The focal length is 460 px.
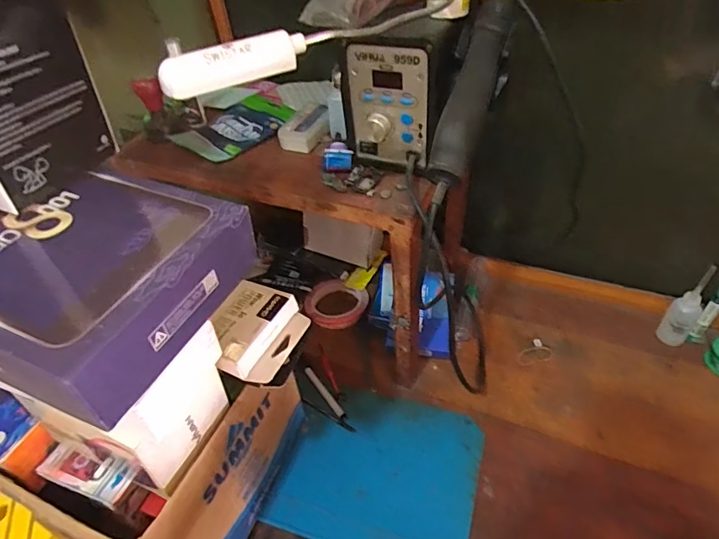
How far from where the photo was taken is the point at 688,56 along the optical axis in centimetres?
66.8

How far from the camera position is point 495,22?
16.01 inches

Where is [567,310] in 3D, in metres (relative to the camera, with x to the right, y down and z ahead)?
(0.327, 0.064, 0.732)

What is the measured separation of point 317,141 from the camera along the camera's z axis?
0.54 meters

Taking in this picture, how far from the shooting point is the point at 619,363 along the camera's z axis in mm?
654

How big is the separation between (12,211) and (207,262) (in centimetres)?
12.1

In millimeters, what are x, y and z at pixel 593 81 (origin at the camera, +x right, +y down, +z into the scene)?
(367, -295, 728)

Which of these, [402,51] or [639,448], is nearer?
[402,51]

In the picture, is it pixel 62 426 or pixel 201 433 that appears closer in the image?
pixel 201 433

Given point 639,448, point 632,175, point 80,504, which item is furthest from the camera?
point 632,175

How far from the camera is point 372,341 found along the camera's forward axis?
2.356ft

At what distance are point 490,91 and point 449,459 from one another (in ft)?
1.41

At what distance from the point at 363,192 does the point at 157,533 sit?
0.35 meters

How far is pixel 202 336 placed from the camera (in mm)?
358

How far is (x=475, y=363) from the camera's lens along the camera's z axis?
67.0 cm

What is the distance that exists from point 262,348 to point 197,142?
28.4 centimetres

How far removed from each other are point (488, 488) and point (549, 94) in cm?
60.4

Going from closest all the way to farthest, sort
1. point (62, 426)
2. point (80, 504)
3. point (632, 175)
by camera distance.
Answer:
point (62, 426) → point (80, 504) → point (632, 175)

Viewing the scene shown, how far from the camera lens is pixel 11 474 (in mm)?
438

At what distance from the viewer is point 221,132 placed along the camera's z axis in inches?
22.79

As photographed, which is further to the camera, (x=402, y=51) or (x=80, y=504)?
(x=80, y=504)

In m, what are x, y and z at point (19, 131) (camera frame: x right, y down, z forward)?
(-0.189, -0.077, 0.258)

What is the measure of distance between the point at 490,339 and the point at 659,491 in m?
0.27
